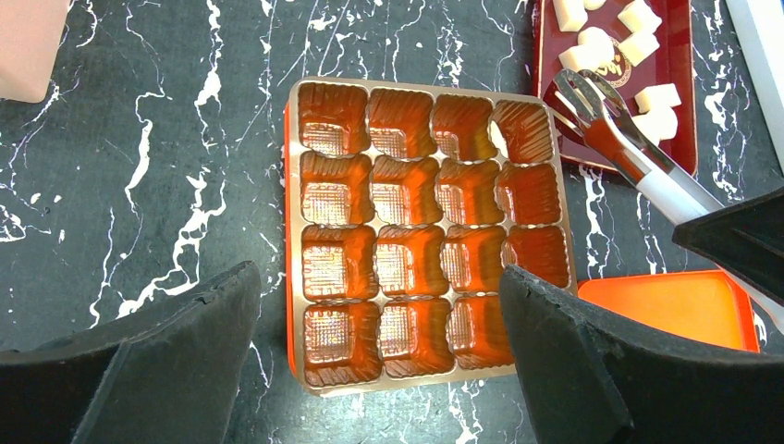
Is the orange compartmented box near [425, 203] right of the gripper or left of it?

Right

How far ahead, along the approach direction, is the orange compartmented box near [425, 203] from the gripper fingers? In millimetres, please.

Around 105mm

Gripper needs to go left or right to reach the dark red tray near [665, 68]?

Right

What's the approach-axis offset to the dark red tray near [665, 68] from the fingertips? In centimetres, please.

Around 29.1cm

